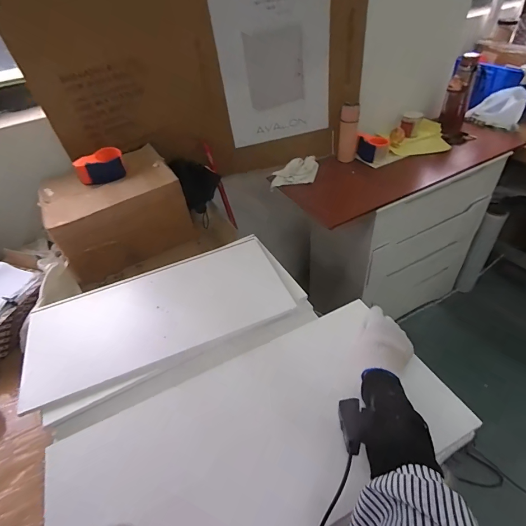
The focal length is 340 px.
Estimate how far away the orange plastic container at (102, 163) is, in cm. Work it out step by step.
Opposite edges: (75, 171), (122, 155)
Actual size ≈ 14.8 cm
Apparent size = √((122 - 75)² + (171 - 155)²) = 50 px
Depth = focal length · actual size / apparent size = 340 · 14.8 / 50 = 100.6 cm
